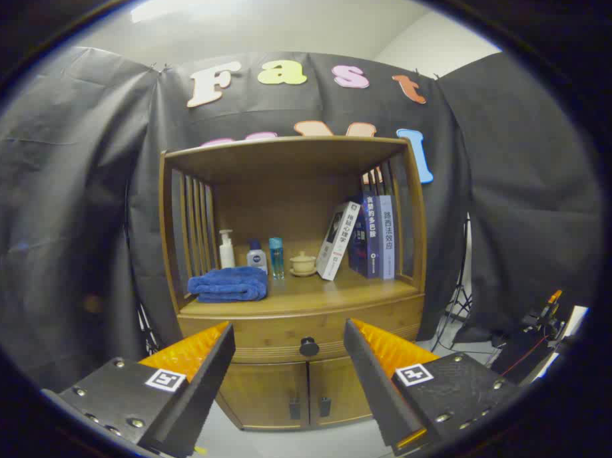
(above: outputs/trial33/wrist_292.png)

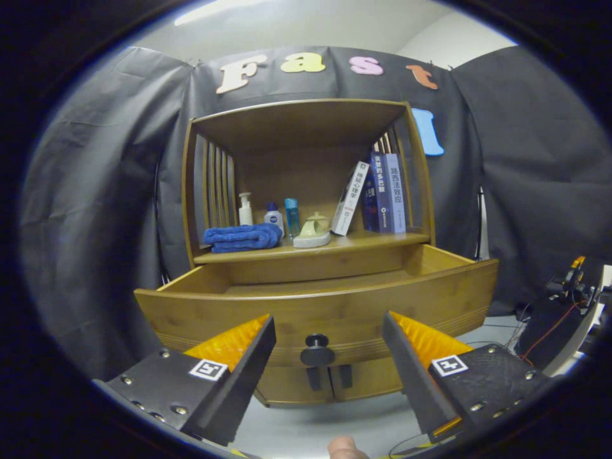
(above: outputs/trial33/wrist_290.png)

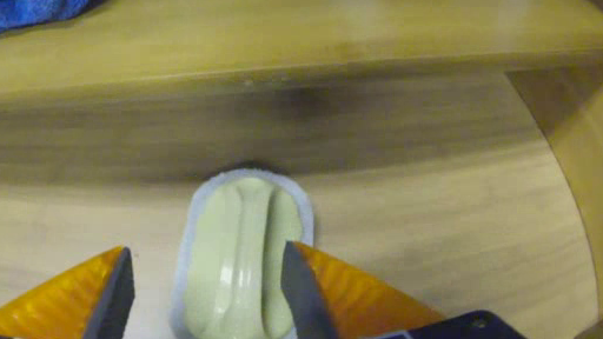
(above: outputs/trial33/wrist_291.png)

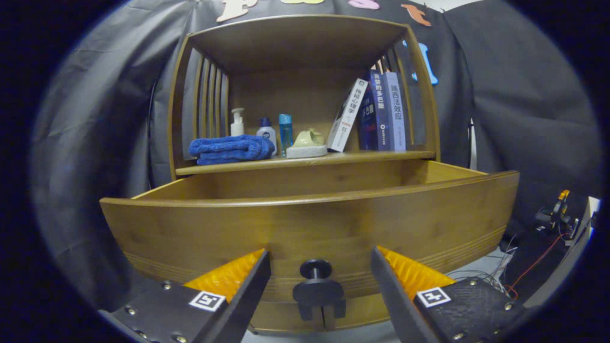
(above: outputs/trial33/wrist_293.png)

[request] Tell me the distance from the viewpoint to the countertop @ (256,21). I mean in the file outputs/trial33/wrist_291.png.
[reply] 6.9 in
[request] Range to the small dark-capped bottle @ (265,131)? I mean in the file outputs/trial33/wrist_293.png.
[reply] 23.9 in
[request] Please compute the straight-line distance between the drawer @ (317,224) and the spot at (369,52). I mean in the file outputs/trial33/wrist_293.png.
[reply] 24.5 in
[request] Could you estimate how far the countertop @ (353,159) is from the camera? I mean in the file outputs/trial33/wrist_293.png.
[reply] 13.4 in
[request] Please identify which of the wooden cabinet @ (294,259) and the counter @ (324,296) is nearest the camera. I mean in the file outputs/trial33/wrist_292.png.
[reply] the counter
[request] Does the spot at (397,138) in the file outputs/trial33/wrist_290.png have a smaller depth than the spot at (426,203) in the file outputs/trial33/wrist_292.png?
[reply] yes
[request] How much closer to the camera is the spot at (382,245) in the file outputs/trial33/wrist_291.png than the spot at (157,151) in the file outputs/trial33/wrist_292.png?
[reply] 18.3 in
